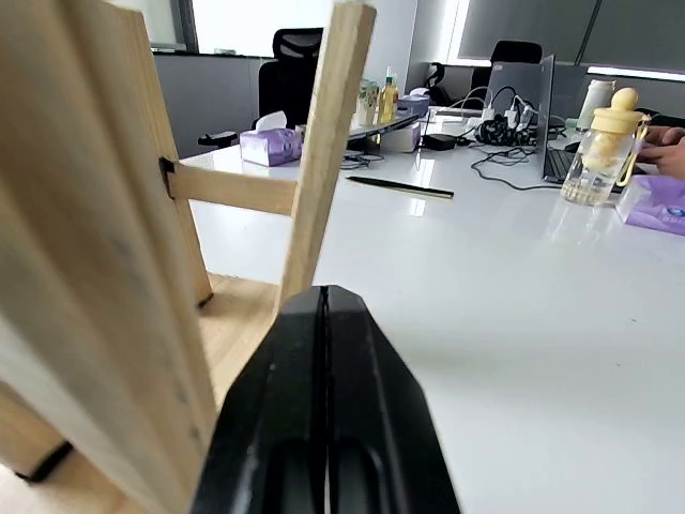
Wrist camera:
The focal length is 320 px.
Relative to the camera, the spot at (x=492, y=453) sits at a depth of 21cm.
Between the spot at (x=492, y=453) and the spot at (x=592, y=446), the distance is 7cm.
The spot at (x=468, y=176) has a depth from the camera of 74cm.
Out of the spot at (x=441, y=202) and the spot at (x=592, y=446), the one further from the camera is the spot at (x=441, y=202).
